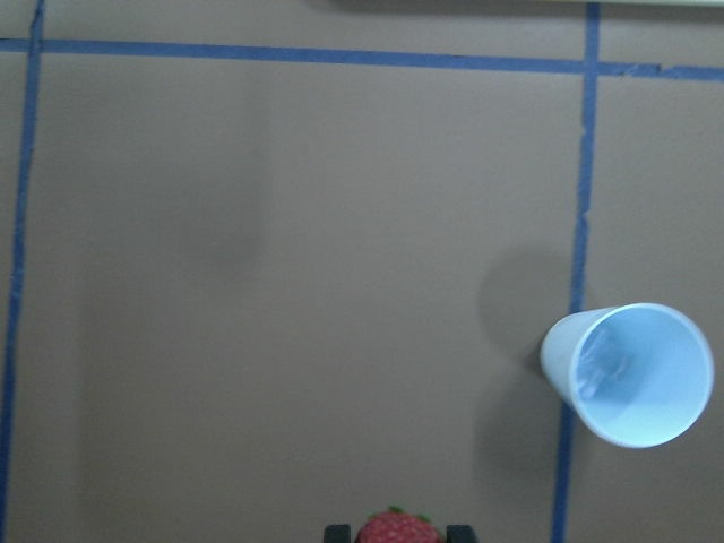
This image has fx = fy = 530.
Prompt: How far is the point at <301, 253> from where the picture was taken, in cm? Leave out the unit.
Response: 37.0

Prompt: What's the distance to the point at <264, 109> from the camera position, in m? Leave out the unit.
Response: 0.371

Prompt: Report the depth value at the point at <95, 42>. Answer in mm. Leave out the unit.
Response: 373

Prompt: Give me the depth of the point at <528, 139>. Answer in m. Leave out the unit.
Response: 0.368

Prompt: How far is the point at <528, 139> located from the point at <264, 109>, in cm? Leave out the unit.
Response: 18.7

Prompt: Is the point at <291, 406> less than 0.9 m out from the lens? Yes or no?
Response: yes

